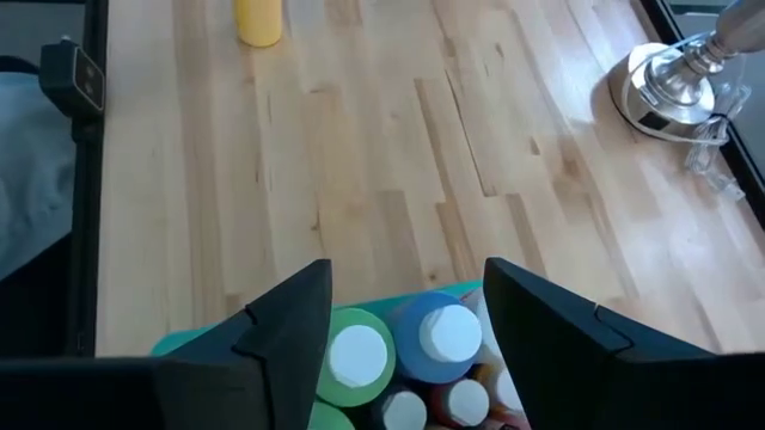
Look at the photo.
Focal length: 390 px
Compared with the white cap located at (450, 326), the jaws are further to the left in the image.
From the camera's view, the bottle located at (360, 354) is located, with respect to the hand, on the left.
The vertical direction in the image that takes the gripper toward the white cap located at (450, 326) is down.
